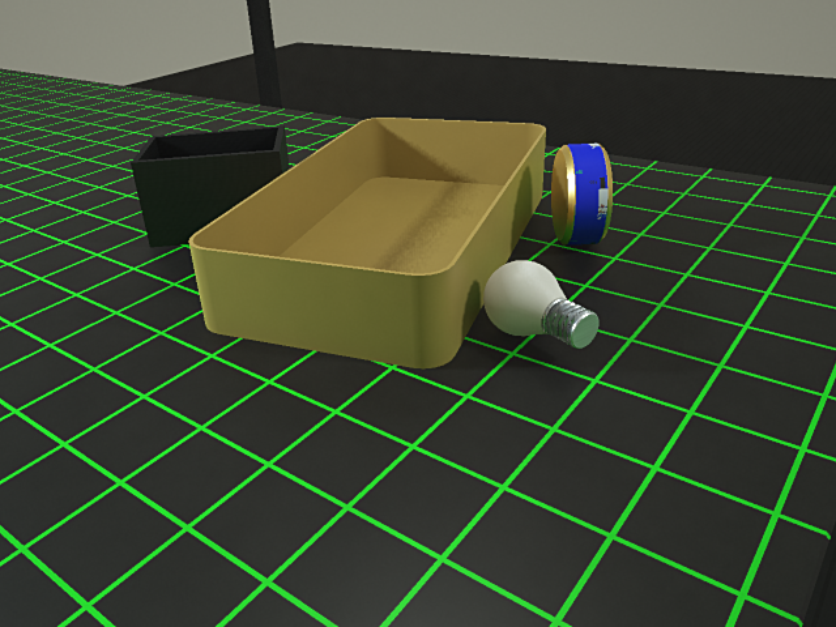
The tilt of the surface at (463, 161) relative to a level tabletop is 90 deg.
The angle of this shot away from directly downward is 60 deg.
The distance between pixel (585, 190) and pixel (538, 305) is 6.1 in.
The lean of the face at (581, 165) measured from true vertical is 55 deg.
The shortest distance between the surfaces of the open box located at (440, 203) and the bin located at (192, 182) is 0.5 in.
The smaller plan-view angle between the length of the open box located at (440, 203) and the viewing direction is 20 deg.
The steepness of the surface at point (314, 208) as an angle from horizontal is 90 deg.
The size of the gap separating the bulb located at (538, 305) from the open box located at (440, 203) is 0.3 in.
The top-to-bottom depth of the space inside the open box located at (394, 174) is 2.6 in.
